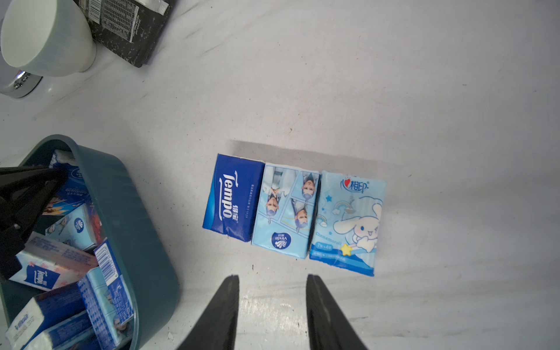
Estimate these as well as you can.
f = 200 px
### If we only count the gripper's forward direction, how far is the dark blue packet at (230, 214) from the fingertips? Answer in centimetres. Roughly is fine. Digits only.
9

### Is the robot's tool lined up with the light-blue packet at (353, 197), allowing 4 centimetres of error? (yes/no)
no

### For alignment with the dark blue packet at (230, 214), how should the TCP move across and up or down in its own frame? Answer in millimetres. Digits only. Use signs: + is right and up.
[-41, -27]

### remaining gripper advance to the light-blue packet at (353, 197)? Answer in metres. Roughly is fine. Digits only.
0.07

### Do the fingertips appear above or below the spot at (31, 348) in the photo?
above

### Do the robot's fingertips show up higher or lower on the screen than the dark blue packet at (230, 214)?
lower

